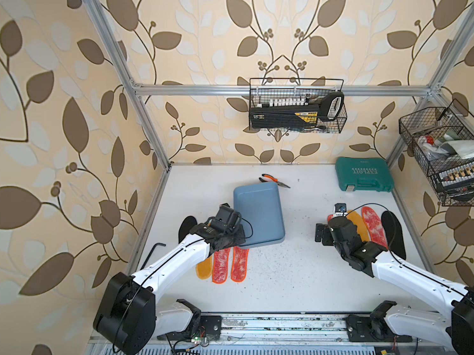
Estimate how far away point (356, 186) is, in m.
1.08
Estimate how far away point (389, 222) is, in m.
1.01
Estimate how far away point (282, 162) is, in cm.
126.8
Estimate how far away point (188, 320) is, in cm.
63.2
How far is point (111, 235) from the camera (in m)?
0.85
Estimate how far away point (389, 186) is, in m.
1.08
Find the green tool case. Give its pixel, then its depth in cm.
(354, 174), 112.9 cm
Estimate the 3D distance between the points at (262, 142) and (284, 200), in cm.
30.8
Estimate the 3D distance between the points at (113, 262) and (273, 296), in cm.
59.0
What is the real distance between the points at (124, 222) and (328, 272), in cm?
81.7
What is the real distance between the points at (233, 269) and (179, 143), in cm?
68.0
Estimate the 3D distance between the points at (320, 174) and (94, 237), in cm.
96.4
